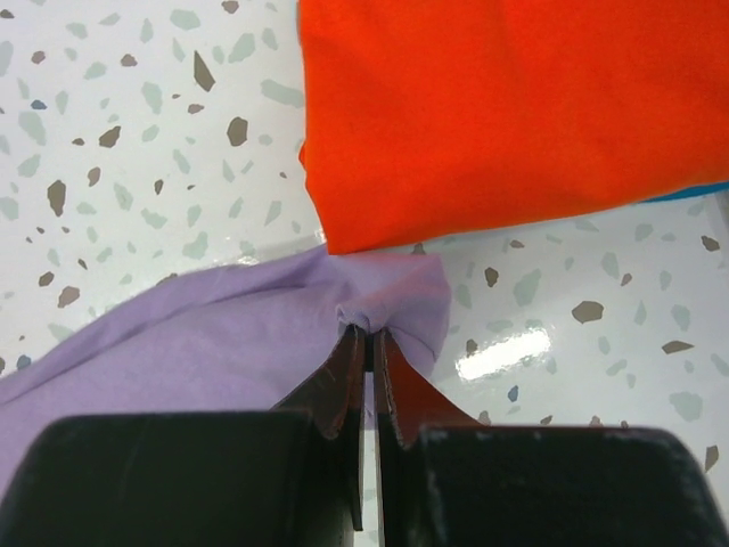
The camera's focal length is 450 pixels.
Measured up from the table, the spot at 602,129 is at 7.3 cm.
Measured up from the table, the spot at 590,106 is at 7.4 cm.
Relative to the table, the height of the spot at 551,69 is 7.3 cm.
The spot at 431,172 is 7.5 cm above the table.
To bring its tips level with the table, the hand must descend 14.7 cm.
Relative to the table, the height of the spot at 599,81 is 7.4 cm.
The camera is 29.3 cm above the table.
